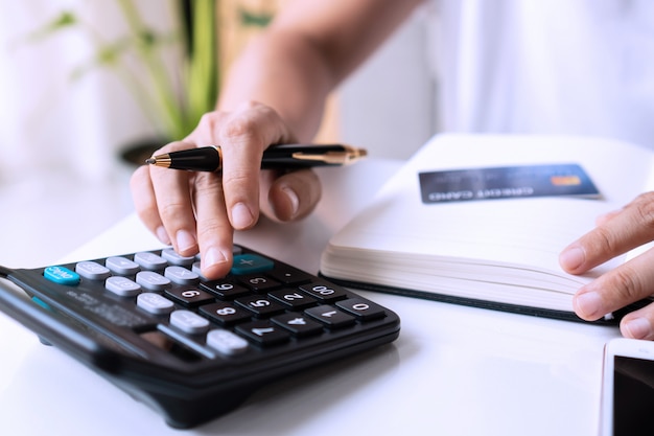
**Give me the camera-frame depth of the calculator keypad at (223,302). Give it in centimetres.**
~46.5 cm

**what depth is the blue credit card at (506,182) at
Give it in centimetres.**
~59.2 cm

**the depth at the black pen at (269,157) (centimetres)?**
~56.6 cm

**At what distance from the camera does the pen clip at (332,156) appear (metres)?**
~0.606 m

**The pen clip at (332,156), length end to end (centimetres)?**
~4.0 cm

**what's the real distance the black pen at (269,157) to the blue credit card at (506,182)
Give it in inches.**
~5.0 in

